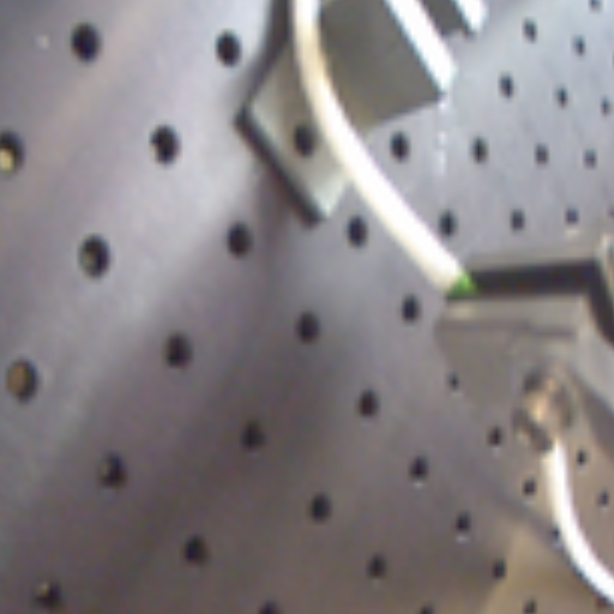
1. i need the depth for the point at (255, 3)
approx. 15.0 cm
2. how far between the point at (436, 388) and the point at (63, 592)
approx. 11.2 cm
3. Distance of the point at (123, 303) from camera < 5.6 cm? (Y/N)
N
